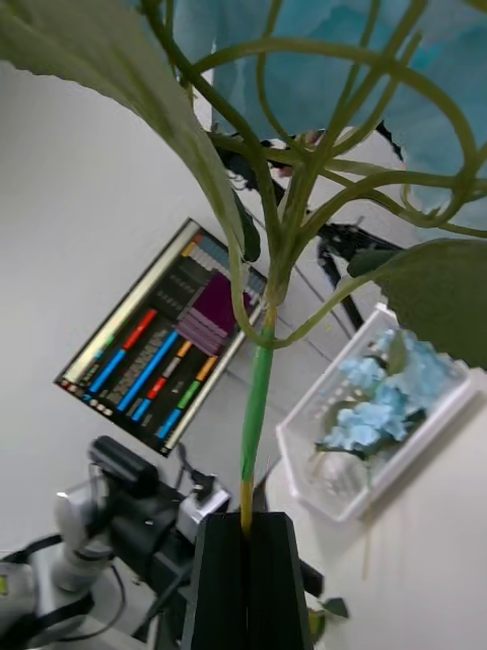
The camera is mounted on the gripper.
**Question:** What's the distance from my viewpoint to the surface at <189, 451> (meters)? Return JSON.
**Answer:** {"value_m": 2.54}

**Question:** In terms of distance from the camera, does the surface at <285, 479> exceed the surface at <47, 286>? Return JSON.
**Answer:** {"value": false}

**Question:** Am I right that the blooms at pixel <379, 407> is closer to the camera than the surface at <141, 272>, or not? Return JSON.
**Answer:** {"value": true}

**Question:** Estimate the camera's range to the surface at <225, 418>. Report lengths in meters. Return JSON.
**Answer:** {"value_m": 2.49}

**Question:** Find the distance between the surface at <150, 424> and the camera. Report lengths in meters. Return JSON.
**Answer:** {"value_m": 1.92}

**Question:** At what distance from the camera does the surface at <213, 495> appear (meters)? Return JSON.
**Answer:** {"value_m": 0.34}

**Question:** Measure the surface at <150, 424> to the blooms at pixel <379, 407>, straight line. Report lengths in meters. Return JSON.
**Answer:** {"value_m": 1.44}

**Question:** How far apart are the surface at <47, 286> and the surface at <213, 495> in real space, point to point (meters)? Return JSON.
**Answer:** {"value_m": 2.17}

